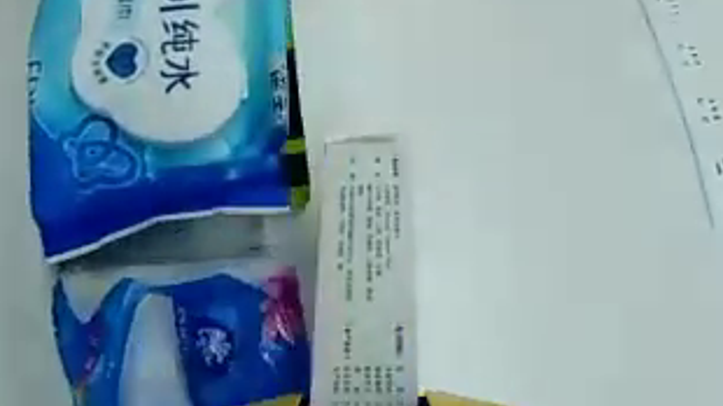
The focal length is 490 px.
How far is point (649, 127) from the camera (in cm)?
26.4
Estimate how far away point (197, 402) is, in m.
0.13
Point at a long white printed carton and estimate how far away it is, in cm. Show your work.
Pixel: (367, 332)
Opposite edges: (313, 337), (416, 337)
Size in pixels = 416 - 313 = 103 px
Physical size: about 2.6 cm
Distance from the camera = focal length * physical size / size in pixels = 490 * 2.6 / 103 = 12.4 cm
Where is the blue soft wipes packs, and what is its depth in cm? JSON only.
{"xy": [164, 64], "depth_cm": 18.0}
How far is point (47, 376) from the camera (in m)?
0.17
